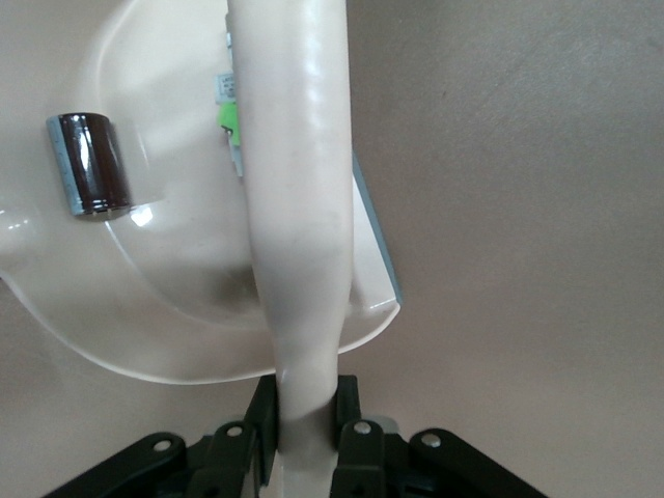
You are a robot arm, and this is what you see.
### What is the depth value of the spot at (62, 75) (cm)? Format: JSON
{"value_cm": 23}

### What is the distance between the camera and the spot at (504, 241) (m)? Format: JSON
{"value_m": 0.22}

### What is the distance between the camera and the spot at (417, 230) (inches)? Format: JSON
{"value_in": 9}

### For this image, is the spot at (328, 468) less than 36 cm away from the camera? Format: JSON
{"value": true}

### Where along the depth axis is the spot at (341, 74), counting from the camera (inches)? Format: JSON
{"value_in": 5}

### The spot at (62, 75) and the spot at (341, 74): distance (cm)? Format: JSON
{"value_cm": 19}

